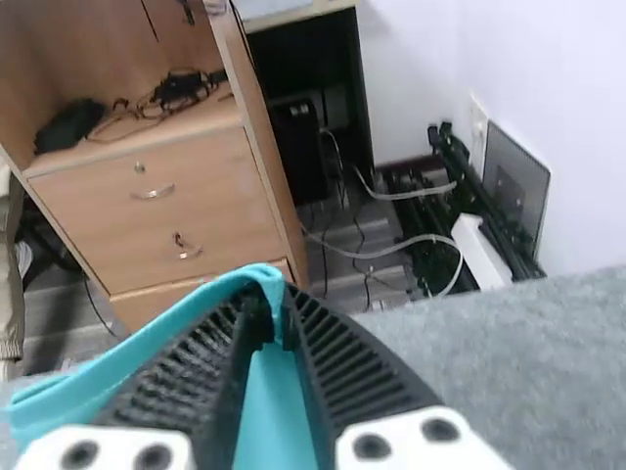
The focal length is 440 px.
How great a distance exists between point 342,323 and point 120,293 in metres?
1.095

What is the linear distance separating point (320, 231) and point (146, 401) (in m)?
1.324

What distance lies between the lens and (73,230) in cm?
97.8

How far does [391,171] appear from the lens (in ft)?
4.400

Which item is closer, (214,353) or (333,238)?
(214,353)

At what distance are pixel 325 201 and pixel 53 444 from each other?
4.720ft

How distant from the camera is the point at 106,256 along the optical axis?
1023 millimetres

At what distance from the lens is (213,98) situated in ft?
3.093

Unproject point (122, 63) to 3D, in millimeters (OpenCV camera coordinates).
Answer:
(-417, -374, 1011)

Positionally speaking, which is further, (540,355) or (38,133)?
(38,133)

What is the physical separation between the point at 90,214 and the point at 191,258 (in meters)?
0.231

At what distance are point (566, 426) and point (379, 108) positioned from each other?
43.13 inches

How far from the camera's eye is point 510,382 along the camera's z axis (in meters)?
0.257

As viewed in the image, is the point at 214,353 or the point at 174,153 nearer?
the point at 214,353

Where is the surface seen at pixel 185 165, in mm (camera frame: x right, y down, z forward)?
(-242, -124, 884)

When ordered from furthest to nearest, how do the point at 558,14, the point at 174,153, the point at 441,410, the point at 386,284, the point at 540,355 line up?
the point at 386,284
the point at 174,153
the point at 558,14
the point at 540,355
the point at 441,410

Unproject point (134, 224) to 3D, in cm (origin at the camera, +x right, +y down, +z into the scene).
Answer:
(-37.5, -0.8, 96.7)

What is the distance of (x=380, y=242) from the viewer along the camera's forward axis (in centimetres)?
129.0

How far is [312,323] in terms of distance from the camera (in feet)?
0.367

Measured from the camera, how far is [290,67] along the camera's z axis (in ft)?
4.082

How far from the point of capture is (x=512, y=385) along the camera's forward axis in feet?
0.836

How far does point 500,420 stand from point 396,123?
1106 mm

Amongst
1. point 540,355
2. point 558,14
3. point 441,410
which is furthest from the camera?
point 558,14
